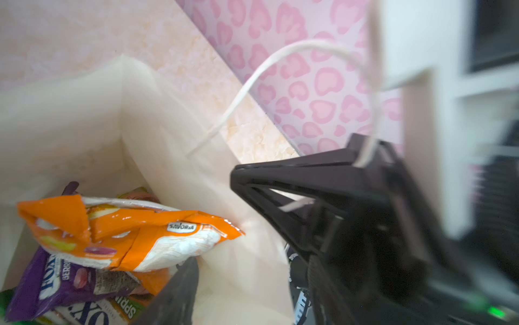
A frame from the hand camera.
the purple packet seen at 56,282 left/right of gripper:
left
